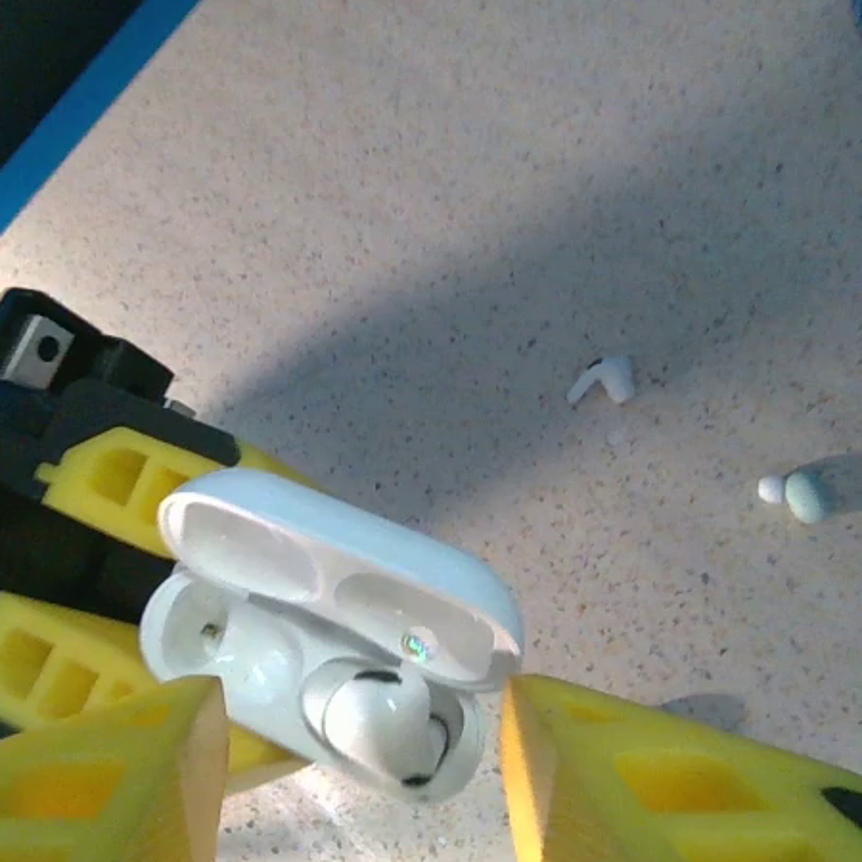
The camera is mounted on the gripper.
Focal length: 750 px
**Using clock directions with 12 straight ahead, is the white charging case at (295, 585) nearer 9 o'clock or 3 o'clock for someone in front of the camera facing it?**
3 o'clock

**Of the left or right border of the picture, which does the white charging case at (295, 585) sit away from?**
Right

